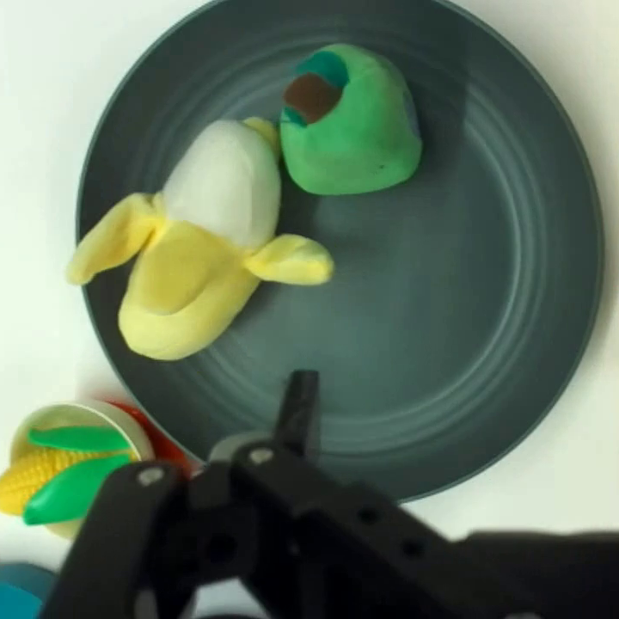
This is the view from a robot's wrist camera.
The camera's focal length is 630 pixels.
If this photo were printed as a transparency, would the plate at (440, 334) appear on the left or right when viewed face-up? -> right
If a sheet were pulled sideways across the picture so it covered the green leaf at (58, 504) before the green pear plush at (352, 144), which side would it come from, left or right? -> left
For a loop over y counting up from 0 in top-left-origin pixel coordinates, which is reached first, the green pear plush or the green leaf? -> the green pear plush
Compared with the spot now at the image centre, does the green leaf slip out of the picture earlier or later when the camera turns left? -> later
For the longest reach from an image edge to the plate at (440, 334), should the arm enter from the right or left edge? -> left
Measuring in pixels up from the bottom edge of the photo, is the green leaf at a greater height than the green pear plush? -> no
